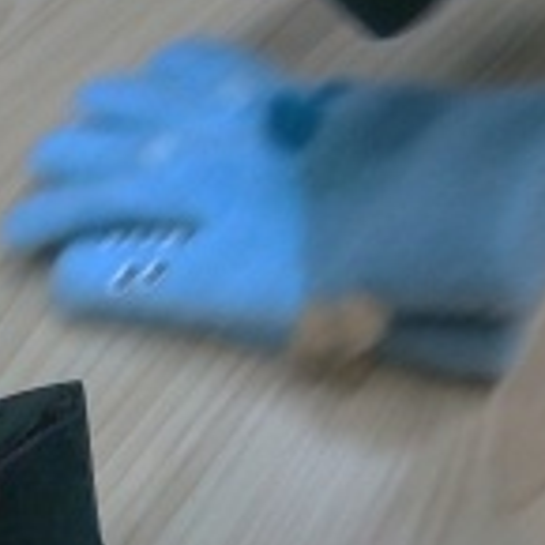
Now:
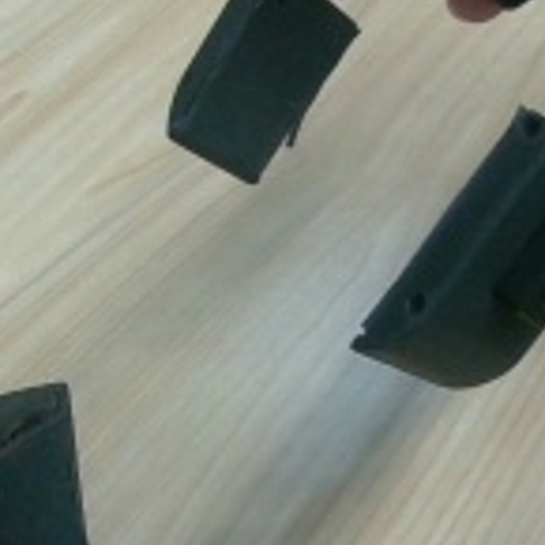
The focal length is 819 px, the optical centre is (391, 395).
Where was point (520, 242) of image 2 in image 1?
moved
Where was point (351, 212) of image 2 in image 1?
out of view
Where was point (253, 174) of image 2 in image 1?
moved
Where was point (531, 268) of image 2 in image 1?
moved
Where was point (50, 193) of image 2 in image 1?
out of view
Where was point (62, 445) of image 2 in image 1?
on the gripper
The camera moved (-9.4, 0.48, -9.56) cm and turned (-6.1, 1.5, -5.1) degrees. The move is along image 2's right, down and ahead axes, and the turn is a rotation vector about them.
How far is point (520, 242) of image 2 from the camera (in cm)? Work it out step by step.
Same point in image 1: it moved, so can't triangulate
Depth by eye ≈ 10.9 cm
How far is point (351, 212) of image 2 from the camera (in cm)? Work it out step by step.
Same point in image 1: out of view, so can't triangulate
Depth by eye ≈ 28.1 cm
